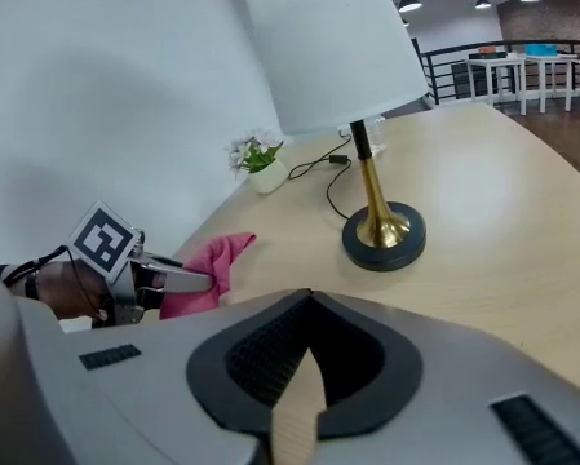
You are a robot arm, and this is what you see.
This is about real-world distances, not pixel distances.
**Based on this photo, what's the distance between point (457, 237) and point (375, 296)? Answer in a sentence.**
The segment joining point (457, 237) and point (375, 296) has a length of 15.1 cm.

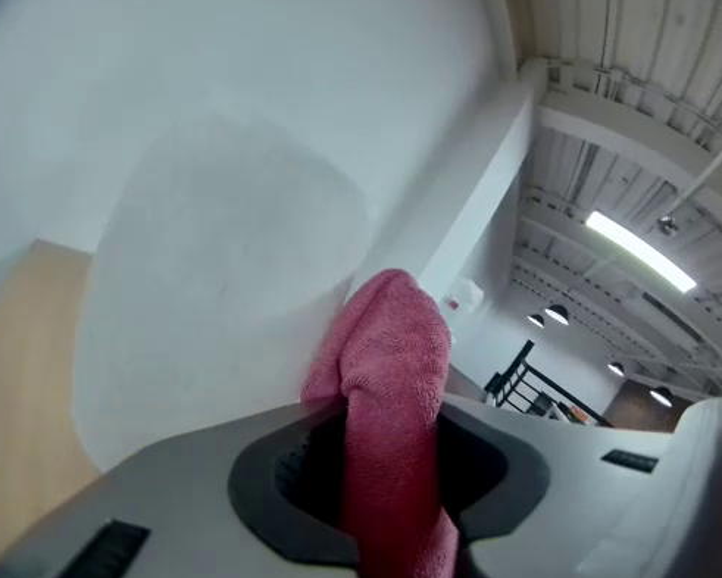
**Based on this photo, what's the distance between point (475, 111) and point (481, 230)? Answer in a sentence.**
The segment joining point (475, 111) and point (481, 230) has a length of 81.0 cm.

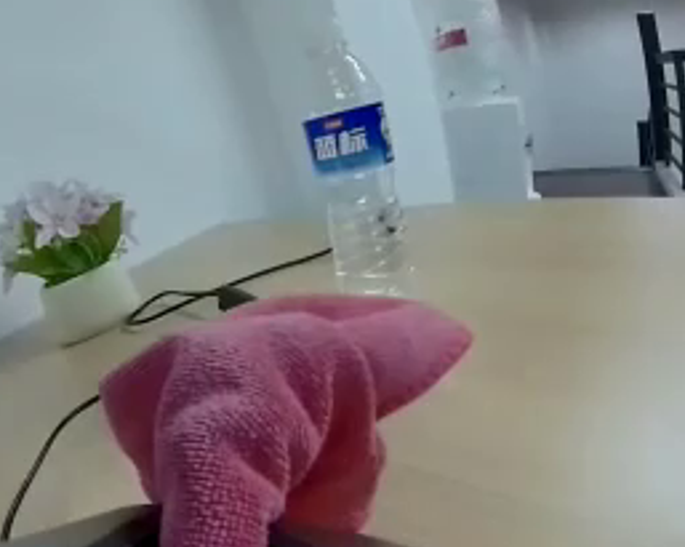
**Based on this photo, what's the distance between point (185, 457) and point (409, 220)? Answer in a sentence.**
The segment joining point (185, 457) and point (409, 220) has a length of 53.6 cm.

